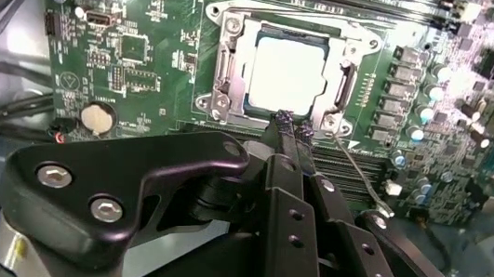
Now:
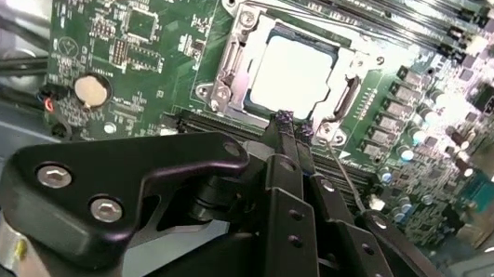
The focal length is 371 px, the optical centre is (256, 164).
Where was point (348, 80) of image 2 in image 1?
[344, 69]
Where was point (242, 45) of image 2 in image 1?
[232, 51]
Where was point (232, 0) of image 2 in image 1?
[215, 10]
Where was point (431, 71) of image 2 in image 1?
[428, 46]
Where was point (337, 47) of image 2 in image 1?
[327, 38]
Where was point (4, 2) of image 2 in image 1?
[5, 48]
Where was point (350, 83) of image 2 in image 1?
[346, 71]
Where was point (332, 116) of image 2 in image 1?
[334, 107]
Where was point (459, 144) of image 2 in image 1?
[469, 116]
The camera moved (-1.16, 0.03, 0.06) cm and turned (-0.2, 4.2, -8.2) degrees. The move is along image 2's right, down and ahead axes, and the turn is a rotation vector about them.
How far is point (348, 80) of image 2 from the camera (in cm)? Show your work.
Match in image 1: (344, 69)
Lens distortion: small
Corrected for the turn = (344, 69) rotated by (0.2, -4.2, 8.2) degrees = (328, 81)
Parallax in x = 328 − 348 = -20 px
Pixels from centre = 328 − 256 = 72 px
Depth = (focal length × move right − pixels from centre × move ahead) ÷ parallax = (371 × (-1.16) − 72 × 0.06) ÷ (-20) = (-430.36 − 4.32) ÷ (-20) = -434.68 ÷ (-20) = 21.7 cm
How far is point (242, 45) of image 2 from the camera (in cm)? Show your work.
Match in image 1: (232, 51)
Lens distortion: small
Corrected for the turn = (232, 51) rotated by (0.2, -4.2, 8.2) degrees = (221, 45)
Parallax in x = 221 − 242 = -21 px
Pixels from centre = 221 − 256 = -35 px
Depth = (focal length × move right − pixels from centre × move ahead) ÷ parallax = (371 × (-1.16) − (-35) × 0.06) ÷ (-21) = (-430.36 − (-2.1)) ÷ (-21) = -428.26 ÷ (-21) = 20.4 cm
